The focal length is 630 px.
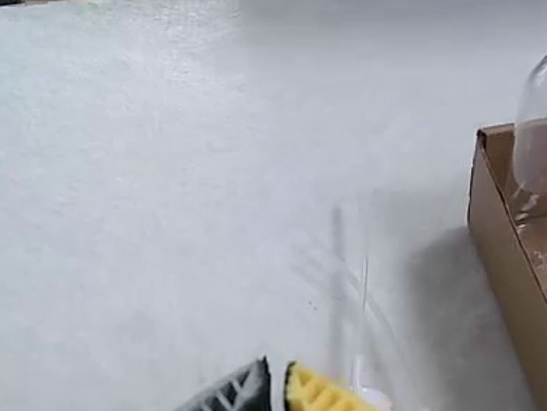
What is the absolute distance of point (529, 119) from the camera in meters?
0.191

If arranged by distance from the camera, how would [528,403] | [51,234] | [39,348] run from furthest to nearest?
[51,234] → [39,348] → [528,403]

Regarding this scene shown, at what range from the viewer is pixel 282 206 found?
0.918ft

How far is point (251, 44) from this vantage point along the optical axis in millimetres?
375

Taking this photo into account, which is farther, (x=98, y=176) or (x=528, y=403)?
(x=98, y=176)

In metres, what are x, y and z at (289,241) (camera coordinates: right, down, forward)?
(0.007, 0.015, 0.265)

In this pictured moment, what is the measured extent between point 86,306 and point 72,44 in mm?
204

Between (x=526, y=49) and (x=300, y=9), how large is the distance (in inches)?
5.40

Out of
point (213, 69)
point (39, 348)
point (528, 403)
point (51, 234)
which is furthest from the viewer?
point (213, 69)

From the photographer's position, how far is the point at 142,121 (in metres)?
0.336

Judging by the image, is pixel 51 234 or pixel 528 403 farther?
pixel 51 234

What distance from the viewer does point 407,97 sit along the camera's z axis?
0.321 m

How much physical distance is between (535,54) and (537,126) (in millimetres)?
165

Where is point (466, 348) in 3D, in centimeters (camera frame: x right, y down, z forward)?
(6.9, 5.1, 22.0)

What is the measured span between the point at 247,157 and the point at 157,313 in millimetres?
92

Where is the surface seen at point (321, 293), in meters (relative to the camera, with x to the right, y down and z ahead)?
(0.019, 0.035, 0.245)

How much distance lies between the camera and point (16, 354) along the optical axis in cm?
24.6

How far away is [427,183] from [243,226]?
0.083m

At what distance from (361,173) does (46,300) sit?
5.68 inches

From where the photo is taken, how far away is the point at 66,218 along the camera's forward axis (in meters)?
0.293

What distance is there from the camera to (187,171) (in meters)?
0.304

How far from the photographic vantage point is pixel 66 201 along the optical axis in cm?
30.1

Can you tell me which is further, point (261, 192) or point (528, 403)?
point (261, 192)
